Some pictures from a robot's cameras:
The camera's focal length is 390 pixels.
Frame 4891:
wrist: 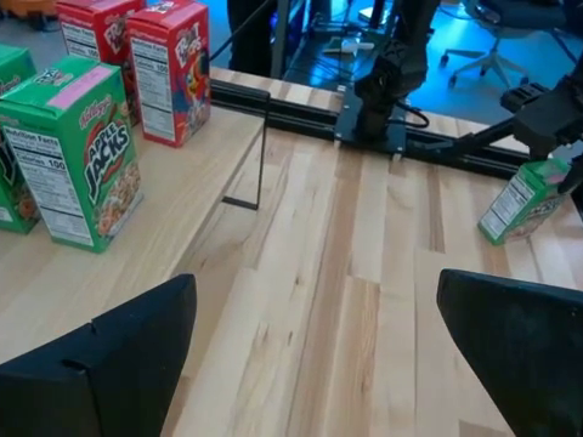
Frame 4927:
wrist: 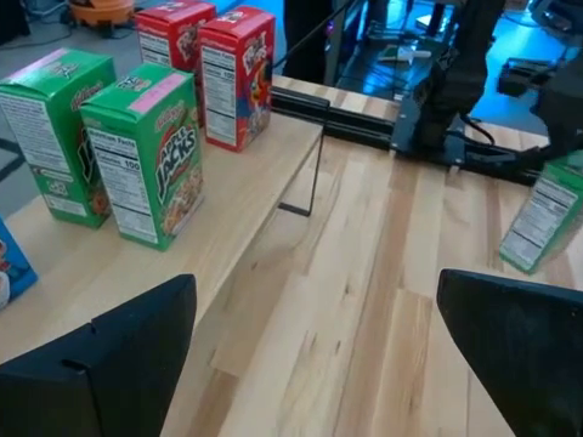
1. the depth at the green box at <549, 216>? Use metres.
The depth of the green box at <549, 216> is 0.399 m.
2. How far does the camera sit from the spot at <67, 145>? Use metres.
Looking through the camera, the spot at <67, 145> is about 0.268 m away.
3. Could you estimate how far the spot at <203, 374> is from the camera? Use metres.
The photo places the spot at <203, 374> at a depth of 0.398 m.
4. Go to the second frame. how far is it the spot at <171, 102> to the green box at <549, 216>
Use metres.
The vector from the spot at <171, 102> to the green box at <549, 216> has a length of 0.373 m.
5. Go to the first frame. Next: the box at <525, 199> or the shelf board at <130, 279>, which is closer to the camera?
In the comparison between the box at <525, 199> and the shelf board at <130, 279>, the closer to the camera is the shelf board.
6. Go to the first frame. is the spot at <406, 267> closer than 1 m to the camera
yes
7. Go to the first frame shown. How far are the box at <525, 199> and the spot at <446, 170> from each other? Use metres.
Measured in 3D, the distance from the box at <525, 199> to the spot at <446, 170> is 0.192 m.
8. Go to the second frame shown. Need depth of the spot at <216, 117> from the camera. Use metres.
The camera sees the spot at <216, 117> at a depth of 0.393 m.
